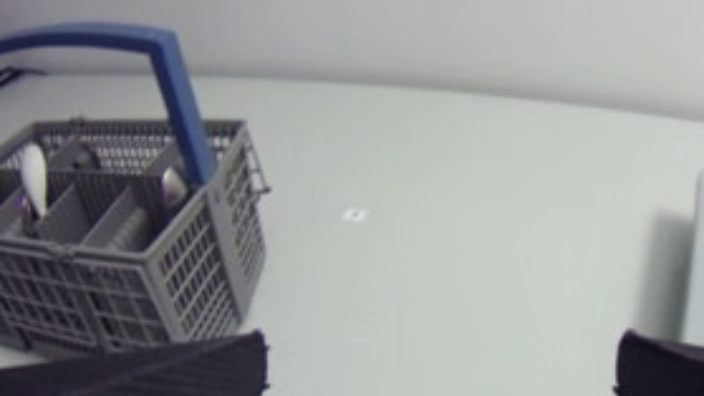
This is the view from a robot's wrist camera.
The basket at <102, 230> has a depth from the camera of 33.1 centimeters.
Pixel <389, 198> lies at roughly 51.0 centimeters from the camera.
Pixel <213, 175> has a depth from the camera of 33.6 centimeters.
